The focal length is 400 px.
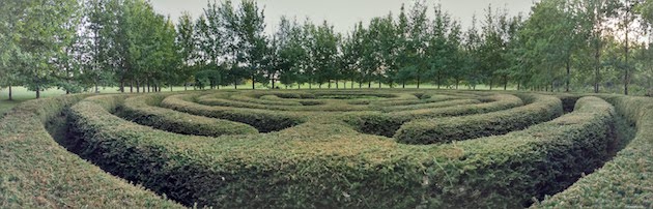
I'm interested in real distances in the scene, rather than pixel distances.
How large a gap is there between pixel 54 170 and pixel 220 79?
2523 cm

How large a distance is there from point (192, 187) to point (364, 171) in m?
2.31

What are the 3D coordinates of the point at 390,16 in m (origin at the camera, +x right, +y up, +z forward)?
(4.88, 6.79, 30.52)

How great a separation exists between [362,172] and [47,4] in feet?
39.6

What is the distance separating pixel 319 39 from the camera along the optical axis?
1171 inches

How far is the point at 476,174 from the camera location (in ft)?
15.9

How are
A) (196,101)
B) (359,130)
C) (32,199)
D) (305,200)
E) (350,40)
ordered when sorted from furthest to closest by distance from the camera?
1. (350,40)
2. (196,101)
3. (359,130)
4. (305,200)
5. (32,199)

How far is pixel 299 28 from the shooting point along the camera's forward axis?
101 feet

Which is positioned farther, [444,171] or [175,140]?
[175,140]

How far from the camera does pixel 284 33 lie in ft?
103

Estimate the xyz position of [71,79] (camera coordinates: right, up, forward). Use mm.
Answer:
(-15928, 1583, 24828)

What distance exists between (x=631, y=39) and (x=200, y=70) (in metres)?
26.9

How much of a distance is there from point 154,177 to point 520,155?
511 cm

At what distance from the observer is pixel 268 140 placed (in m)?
6.41

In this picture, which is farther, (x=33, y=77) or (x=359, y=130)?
(x=33, y=77)

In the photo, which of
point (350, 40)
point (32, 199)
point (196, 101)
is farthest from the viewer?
point (350, 40)

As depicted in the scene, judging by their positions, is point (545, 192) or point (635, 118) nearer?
point (545, 192)

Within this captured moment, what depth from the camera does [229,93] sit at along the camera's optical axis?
62.2ft

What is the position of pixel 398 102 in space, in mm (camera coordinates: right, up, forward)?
(2303, 50, 12734)

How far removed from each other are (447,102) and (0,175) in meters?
10.6

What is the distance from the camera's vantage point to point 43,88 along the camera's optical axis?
934 inches

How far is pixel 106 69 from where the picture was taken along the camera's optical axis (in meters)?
25.1

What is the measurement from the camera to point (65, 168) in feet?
15.8
